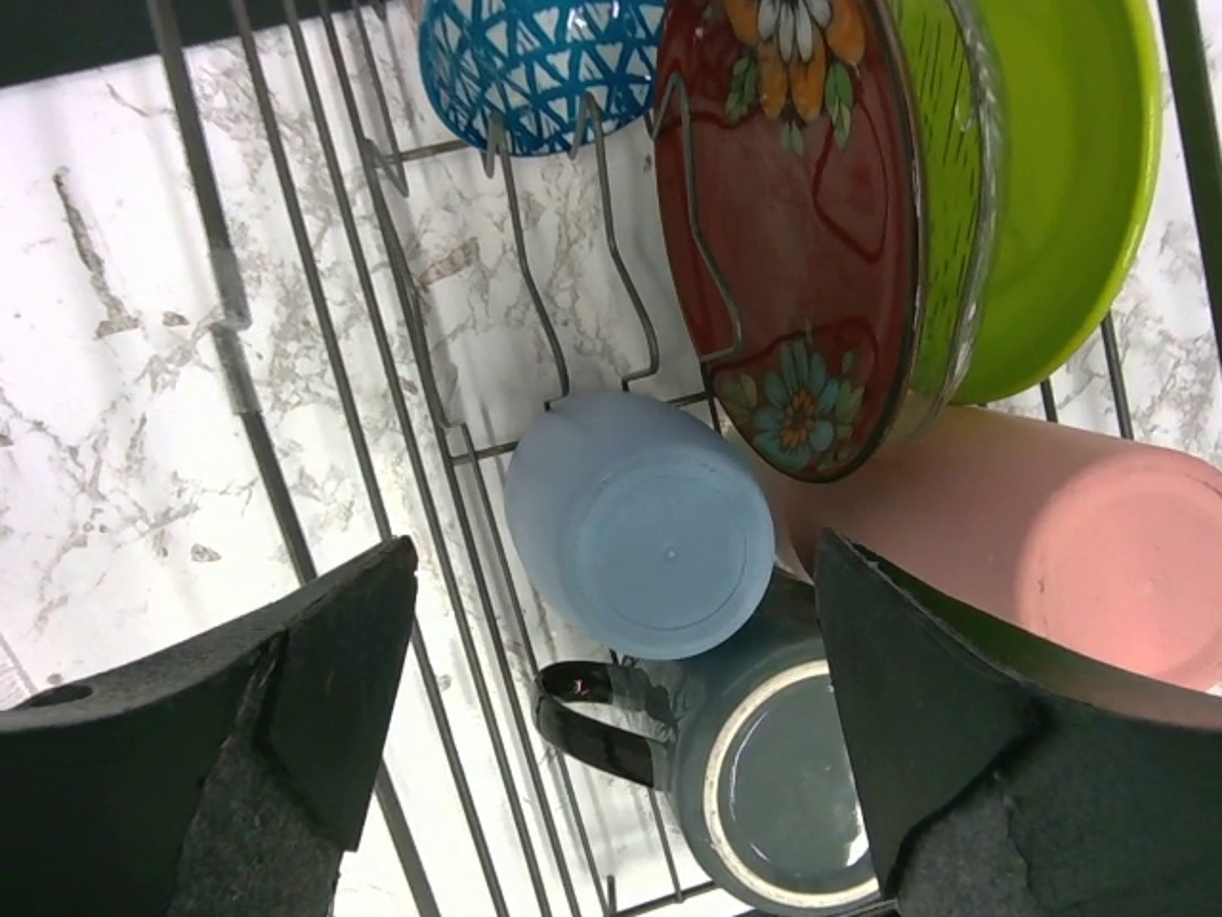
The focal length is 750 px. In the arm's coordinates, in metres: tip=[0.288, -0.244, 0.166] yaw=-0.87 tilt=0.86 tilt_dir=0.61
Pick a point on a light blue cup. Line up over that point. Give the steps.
Light blue cup: at (638, 516)
Spot straight below the gripper: (603, 538)
Offset right in the image ~ 0.008 m
Offset up in the image ~ 0.005 m
Image right, in the arm's axes = (cos(yaw), sin(yaw)) = (cos(-0.87), sin(-0.87)) = (0.645, -0.764)
Image up, in the arm's axes = (-sin(yaw), cos(yaw)) = (0.764, 0.645)
Move = offset right * image right + offset up * image up = 0.008 * (0.645, -0.764) + 0.005 * (0.764, 0.645) = (0.009, -0.003) m
New position = tip + move = (0.288, -0.244) + (0.009, -0.003) = (0.297, -0.247) m
Distance to move = sqrt(0.009**2 + (-0.003)**2) = 0.009 m
Already lined up (within 0.02 m)? 0.009 < 0.02, so yes
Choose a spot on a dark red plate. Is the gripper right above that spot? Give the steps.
Dark red plate: at (804, 142)
Spot straight below the gripper: (603, 538)
Offset right in the image ~ 0.055 m
Offset up in the image ~ 0.101 m
Image right, in the arm's axes = (cos(yaw), sin(yaw)) = (cos(-0.87), sin(-0.87)) = (0.645, -0.764)
Image up, in the arm's axes = (-sin(yaw), cos(yaw)) = (0.764, 0.645)
Move = offset right * image right + offset up * image up = 0.055 * (0.645, -0.764) + 0.101 * (0.764, 0.645) = (0.113, 0.023) m
New position = tip + move = (0.288, -0.244) + (0.113, 0.023) = (0.401, -0.221) m
Distance to move = sqrt(0.113**2 + 0.023**2) = 0.115 m
Lined up (within 0.02 m)? 0.115 >= 0.02, so no
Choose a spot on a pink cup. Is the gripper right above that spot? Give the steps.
Pink cup: at (1079, 535)
Spot straight below the gripper: (603, 538)
Offset right in the image ~ 0.101 m
Offset up in the image ~ 0.002 m
Image right, in the arm's axes = (cos(yaw), sin(yaw)) = (cos(-0.87), sin(-0.87)) = (0.645, -0.764)
Image up, in the arm's axes = (-sin(yaw), cos(yaw)) = (0.764, 0.645)
Move = offset right * image right + offset up * image up = 0.101 * (0.645, -0.764) + 0.002 * (0.764, 0.645) = (0.067, -0.076) m
New position = tip + move = (0.288, -0.244) + (0.067, -0.076) = (0.355, -0.320) m
Distance to move = sqrt(0.067**2 + (-0.076)**2) = 0.101 m
Lined up (within 0.02 m)? 0.101 >= 0.02, so no
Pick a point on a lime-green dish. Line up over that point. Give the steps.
Lime-green dish: at (1079, 58)
Spot straight below the gripper: (603, 538)
Offset right in the image ~ 0.108 m
Offset up in the image ~ 0.109 m
Image right, in the arm's axes = (cos(yaw), sin(yaw)) = (cos(-0.87), sin(-0.87)) = (0.645, -0.764)
Image up, in the arm's axes = (-sin(yaw), cos(yaw)) = (0.764, 0.645)
Move = offset right * image right + offset up * image up = 0.108 * (0.645, -0.764) + 0.109 * (0.764, 0.645) = (0.153, -0.012) m
New position = tip + move = (0.288, -0.244) + (0.153, -0.012) = (0.441, -0.256) m
Distance to move = sqrt(0.153**2 + (-0.012)**2) = 0.153 m
Already lined up (within 0.02 m)? 0.153 >= 0.02, so no
